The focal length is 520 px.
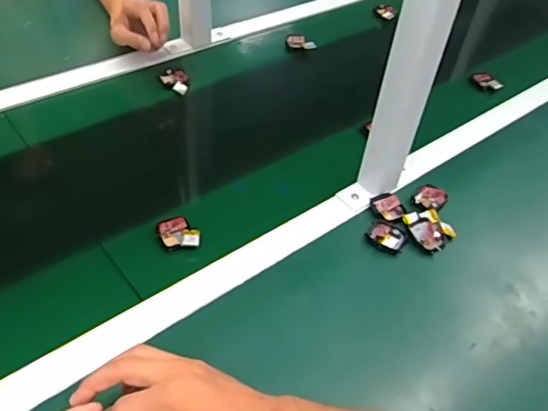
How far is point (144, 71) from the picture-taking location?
0.795 m

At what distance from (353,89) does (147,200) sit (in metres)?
0.639

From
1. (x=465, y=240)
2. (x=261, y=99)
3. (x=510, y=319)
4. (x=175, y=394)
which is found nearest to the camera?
(x=175, y=394)

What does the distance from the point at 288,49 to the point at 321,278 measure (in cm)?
47.4

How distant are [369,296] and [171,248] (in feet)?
0.764

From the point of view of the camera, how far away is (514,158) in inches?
29.32

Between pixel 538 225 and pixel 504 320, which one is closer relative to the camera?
pixel 504 320

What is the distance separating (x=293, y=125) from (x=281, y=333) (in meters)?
0.513

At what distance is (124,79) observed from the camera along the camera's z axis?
0.785 meters

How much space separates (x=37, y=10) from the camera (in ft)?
3.227

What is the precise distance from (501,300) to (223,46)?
618 millimetres

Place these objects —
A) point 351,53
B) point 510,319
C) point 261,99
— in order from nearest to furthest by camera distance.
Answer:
point 510,319 → point 351,53 → point 261,99

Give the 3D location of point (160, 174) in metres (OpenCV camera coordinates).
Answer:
(-0.285, -0.077, 1.314)

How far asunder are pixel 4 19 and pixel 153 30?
339 mm

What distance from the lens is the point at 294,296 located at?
0.579 meters

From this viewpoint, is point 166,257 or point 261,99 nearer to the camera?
point 166,257

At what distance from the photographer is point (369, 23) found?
3.372 feet

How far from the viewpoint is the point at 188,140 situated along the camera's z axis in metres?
1.017

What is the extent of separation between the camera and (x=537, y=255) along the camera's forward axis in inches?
24.10

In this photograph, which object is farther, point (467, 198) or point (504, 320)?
point (467, 198)

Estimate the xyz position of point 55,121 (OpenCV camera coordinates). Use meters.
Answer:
(-0.307, -0.118, 0.742)

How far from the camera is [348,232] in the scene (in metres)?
0.609

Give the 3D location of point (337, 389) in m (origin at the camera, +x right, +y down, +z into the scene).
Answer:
(0.070, 0.203, 0.570)
